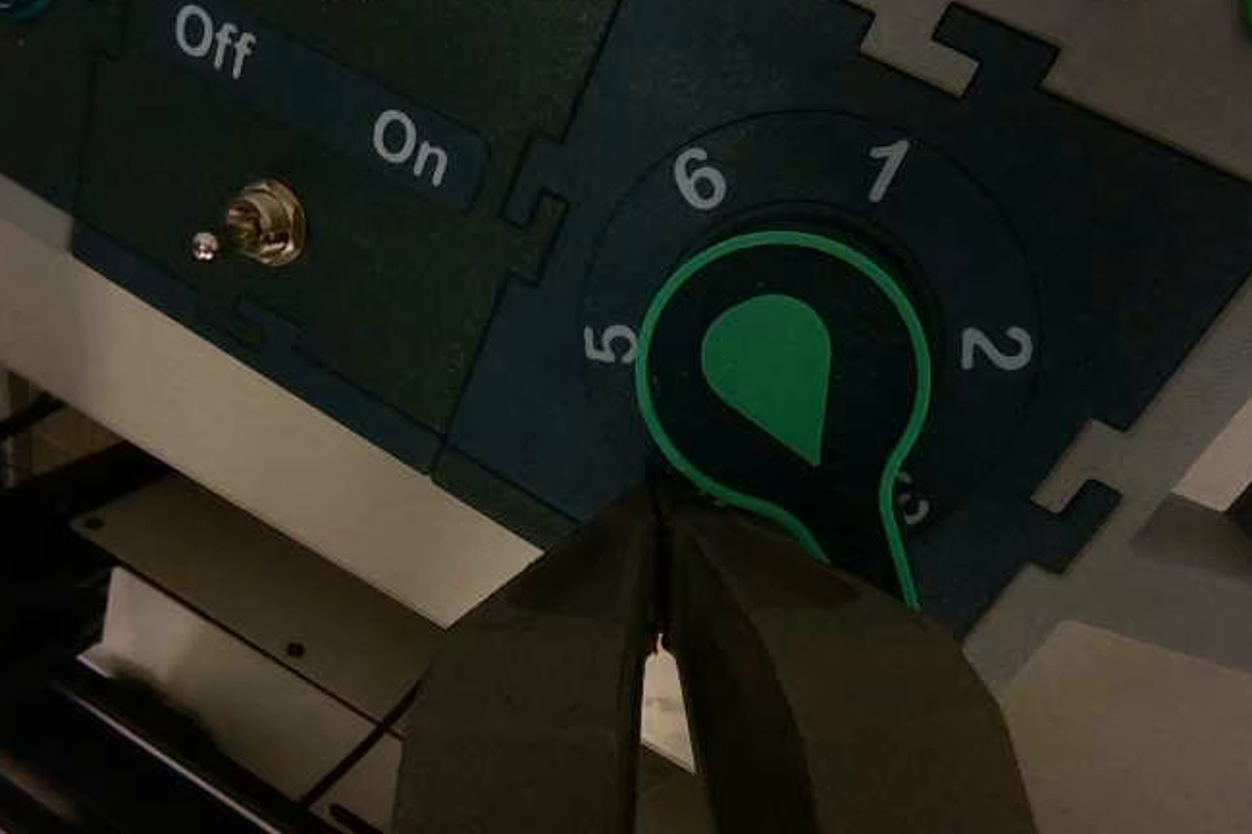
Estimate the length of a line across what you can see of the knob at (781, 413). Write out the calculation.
Real span: about 4.0 cm
Edge pixels: (638, 404), (924, 422)
Span in pixels = sqrt((924 - 638)^2 + (422 - 404)^2) = 287 px
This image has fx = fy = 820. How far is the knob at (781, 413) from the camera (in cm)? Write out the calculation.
Distance = focal length * real span / span in pixels = 820 * 4.0 / 287 = 11.4 cm
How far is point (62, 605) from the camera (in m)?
0.361
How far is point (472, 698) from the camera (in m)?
0.073
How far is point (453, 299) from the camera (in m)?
0.154
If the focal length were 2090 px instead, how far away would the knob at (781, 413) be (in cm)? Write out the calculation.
Distance = focal length * real span / span in pixels = 2090 * 4.0 / 287 = 29.1 cm
